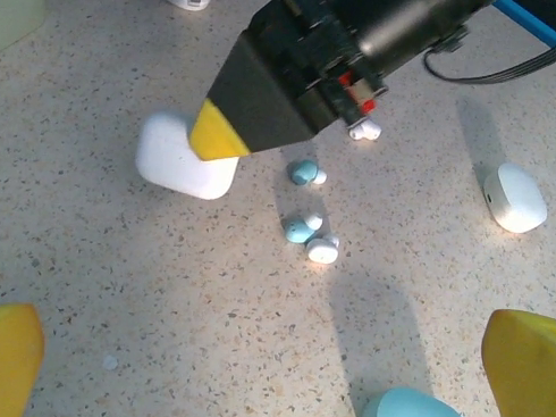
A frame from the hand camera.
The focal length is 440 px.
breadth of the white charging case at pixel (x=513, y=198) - 44mm
